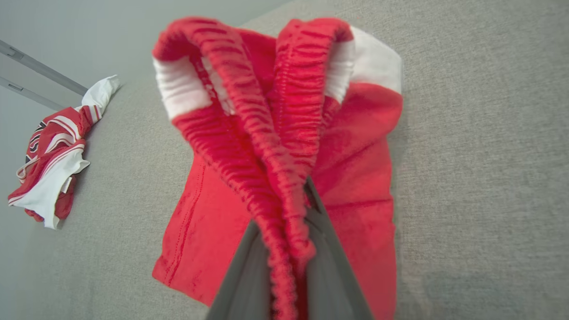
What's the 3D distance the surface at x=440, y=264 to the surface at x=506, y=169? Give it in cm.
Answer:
6.8 cm.
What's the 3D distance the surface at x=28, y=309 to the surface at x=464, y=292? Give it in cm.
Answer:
58.9 cm.
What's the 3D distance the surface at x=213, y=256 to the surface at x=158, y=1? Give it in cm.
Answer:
70.0 cm.
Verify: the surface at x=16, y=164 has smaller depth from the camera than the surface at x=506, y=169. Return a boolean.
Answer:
False
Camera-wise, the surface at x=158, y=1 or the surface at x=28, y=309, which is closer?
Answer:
The surface at x=28, y=309.
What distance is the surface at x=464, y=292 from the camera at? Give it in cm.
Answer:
12.8 cm.
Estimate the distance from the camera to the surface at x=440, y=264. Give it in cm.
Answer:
13.6 cm.
